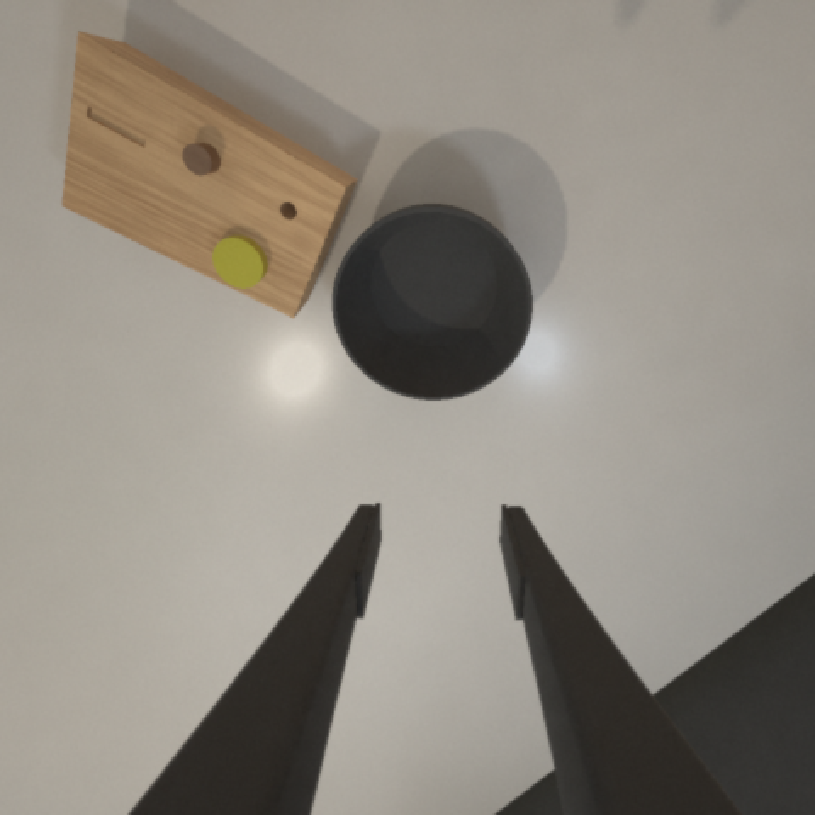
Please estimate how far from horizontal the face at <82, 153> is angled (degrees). 0
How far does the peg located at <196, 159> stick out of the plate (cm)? 1
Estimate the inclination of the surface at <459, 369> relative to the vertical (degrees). 15
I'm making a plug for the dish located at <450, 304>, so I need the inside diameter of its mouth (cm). 11
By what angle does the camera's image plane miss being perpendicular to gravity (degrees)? 33
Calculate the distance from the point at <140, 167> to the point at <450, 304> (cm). 18
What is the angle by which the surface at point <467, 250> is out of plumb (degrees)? 90
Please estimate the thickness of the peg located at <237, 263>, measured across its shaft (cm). 3
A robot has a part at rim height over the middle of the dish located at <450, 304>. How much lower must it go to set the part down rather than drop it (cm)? 5
